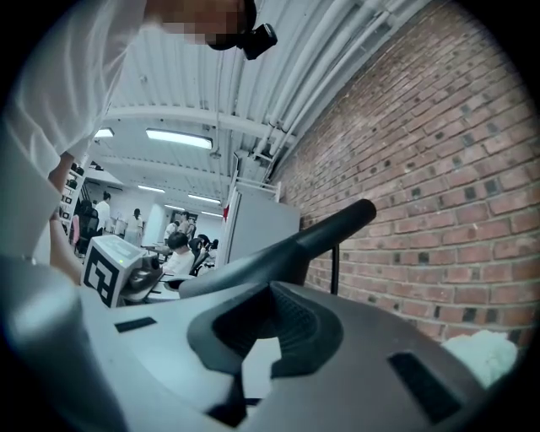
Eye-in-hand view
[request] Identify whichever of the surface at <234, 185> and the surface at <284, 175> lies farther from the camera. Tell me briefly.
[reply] The surface at <284, 175>, by depth.
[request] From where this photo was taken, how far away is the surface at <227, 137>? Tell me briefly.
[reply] Estimated at 2.0 m.
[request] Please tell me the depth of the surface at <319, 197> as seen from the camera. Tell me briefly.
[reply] Maybe 0.9 m.
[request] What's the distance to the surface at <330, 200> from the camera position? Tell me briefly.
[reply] Depth: 0.8 m.
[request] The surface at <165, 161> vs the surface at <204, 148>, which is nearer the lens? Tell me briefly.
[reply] The surface at <204, 148> is the nearer one.
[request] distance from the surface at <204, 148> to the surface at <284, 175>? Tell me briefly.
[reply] Close to 1.9 m.
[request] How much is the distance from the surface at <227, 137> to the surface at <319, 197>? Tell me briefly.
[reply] I'd say 2.0 m.
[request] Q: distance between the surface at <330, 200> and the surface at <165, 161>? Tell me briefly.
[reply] I get 4.1 m.
